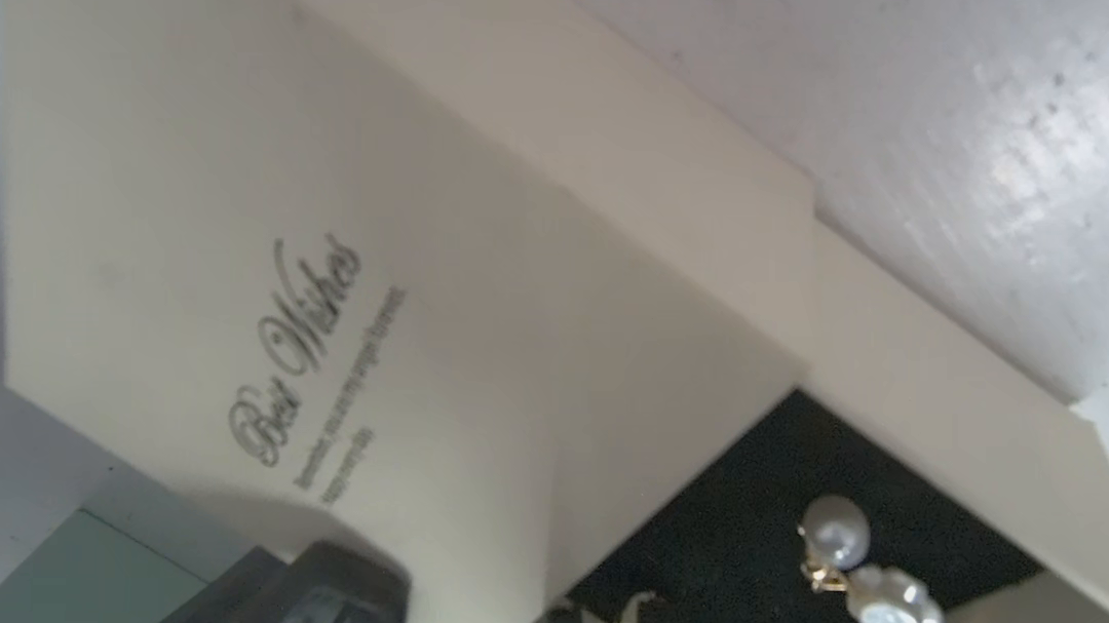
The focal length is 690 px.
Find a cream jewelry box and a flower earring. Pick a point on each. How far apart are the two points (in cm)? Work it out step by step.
Cream jewelry box: pixel (419, 282), depth ≈ 6.9 cm
Flower earring: pixel (891, 604), depth ≈ 9.2 cm
Difference in the image plane ≈ 7.2 cm
Depth difference = 9.2 - 6.9 = 2.3 cm
Straight-line distance = √(difference in the image plane² + depth difference²) = √(7.2² + 2.3²) = 7.6 cm
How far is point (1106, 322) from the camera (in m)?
0.088
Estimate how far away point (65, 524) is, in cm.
18.8
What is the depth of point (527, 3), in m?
0.079
